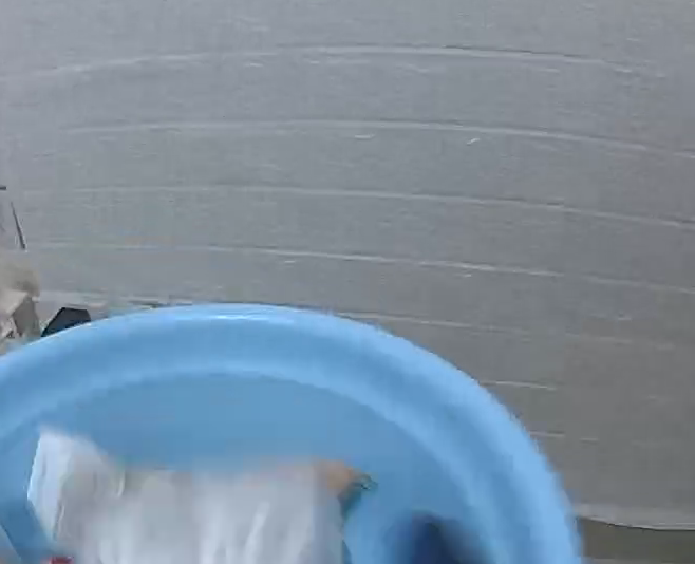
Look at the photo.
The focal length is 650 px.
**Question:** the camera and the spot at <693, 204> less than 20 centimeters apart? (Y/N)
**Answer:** N

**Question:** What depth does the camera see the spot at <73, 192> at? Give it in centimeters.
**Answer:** Roughly 72.7 centimeters from the viewpoint.

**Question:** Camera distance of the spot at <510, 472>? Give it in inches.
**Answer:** Maybe 8.2 inches.

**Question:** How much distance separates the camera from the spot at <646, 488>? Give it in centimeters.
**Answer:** Looks like 81.3 centimeters.

